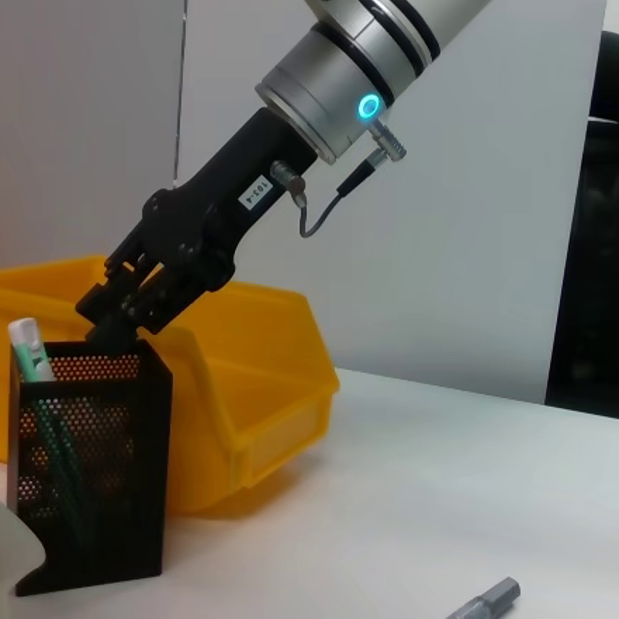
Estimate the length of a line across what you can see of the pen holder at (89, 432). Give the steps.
Physical size ≈ 12.5 cm
Edges: (85, 586), (92, 348)
Apparent size = sqrt((92 - 85)^2 + (586 - 348)^2) = 238 px
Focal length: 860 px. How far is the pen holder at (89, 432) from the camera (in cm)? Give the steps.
Depth = focal length * physical size / apparent size = 860 * 12.5 / 238 = 45.2 cm
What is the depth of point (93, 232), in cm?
75.0
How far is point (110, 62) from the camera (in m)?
0.737
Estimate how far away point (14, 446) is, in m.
0.416
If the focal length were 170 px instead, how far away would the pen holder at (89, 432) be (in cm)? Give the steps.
Depth = focal length * physical size / apparent size = 170 * 12.5 / 238 = 8.9 cm
